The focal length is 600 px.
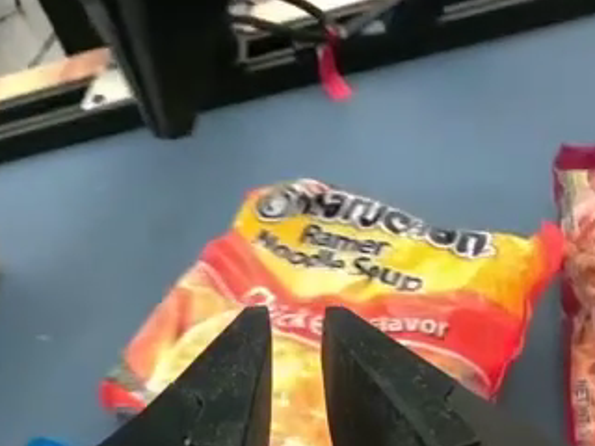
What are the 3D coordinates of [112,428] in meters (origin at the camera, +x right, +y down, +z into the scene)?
(-0.070, 0.078, 0.221)

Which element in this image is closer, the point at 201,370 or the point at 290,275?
the point at 201,370

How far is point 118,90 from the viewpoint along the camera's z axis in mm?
405

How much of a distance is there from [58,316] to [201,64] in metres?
0.144

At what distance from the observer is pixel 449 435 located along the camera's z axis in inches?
2.50

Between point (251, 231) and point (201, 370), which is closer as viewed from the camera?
point (201, 370)

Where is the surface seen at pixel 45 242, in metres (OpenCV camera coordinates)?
(-0.141, 0.011, 0.325)

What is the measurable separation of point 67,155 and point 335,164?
0.642 feet

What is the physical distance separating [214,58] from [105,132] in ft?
0.713

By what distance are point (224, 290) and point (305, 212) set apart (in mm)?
42

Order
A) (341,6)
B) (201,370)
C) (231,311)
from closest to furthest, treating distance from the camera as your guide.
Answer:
(201,370), (231,311), (341,6)

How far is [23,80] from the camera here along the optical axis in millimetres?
517

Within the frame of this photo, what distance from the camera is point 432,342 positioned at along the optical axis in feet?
0.566

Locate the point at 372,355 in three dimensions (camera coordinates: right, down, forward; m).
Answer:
(0.010, 0.019, 0.085)

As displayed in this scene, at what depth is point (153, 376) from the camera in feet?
0.641

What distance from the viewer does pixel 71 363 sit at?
251mm

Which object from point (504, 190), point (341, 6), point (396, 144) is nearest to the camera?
point (504, 190)

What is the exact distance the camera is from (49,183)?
377mm

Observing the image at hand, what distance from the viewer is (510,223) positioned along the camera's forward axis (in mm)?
259

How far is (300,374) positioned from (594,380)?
8.2 cm

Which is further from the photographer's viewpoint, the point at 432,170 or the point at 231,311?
the point at 432,170

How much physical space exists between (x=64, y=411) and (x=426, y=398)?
0.659 feet

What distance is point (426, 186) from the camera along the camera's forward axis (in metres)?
0.289
